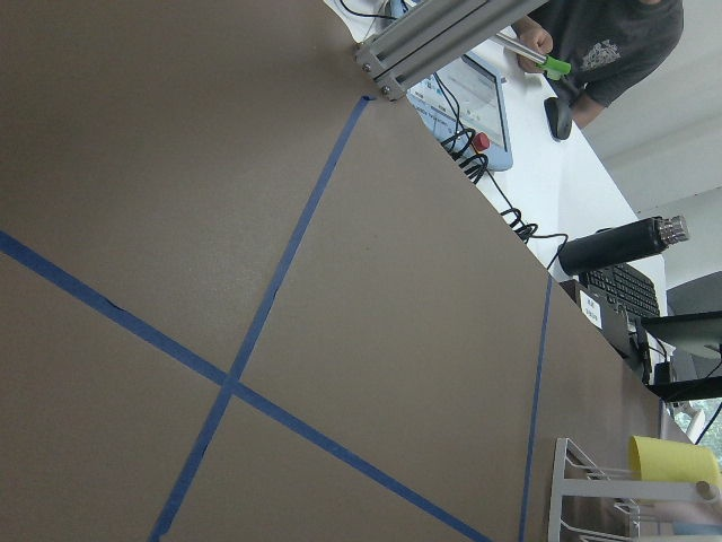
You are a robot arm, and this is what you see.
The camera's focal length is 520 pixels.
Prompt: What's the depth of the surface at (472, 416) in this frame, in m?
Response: Somewhere near 0.562 m.

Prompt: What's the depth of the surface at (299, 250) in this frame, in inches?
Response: Roughly 17.7 in.

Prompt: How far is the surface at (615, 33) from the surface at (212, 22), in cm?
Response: approx 128.5 cm

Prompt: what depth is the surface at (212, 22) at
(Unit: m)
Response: Looks like 0.443 m.

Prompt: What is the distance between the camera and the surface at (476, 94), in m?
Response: 0.920 m.

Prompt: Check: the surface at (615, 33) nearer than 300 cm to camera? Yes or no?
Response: yes

